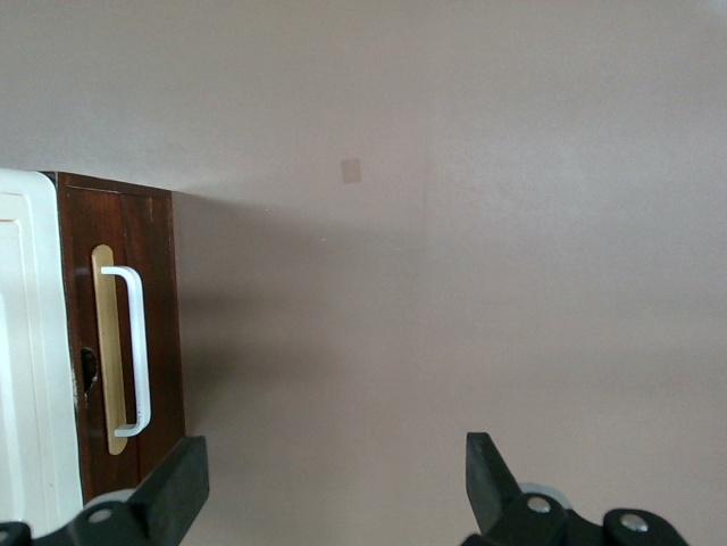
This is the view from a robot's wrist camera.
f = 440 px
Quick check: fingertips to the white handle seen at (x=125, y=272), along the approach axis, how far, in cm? 26.4
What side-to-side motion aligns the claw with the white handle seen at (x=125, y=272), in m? left by 0.218
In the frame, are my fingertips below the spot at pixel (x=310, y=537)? no
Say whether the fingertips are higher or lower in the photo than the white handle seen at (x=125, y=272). lower
